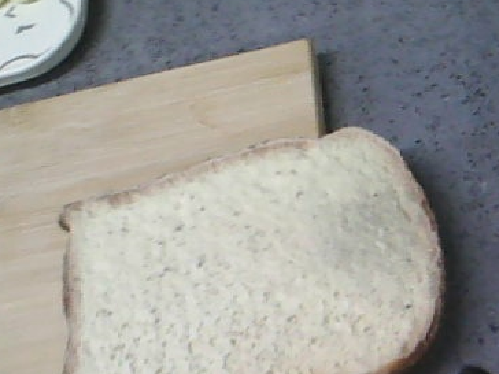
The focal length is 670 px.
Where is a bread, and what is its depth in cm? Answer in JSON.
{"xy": [265, 280], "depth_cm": 23.6}
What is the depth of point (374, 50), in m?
0.317
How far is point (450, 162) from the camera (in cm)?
27.8
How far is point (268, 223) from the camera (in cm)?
24.6
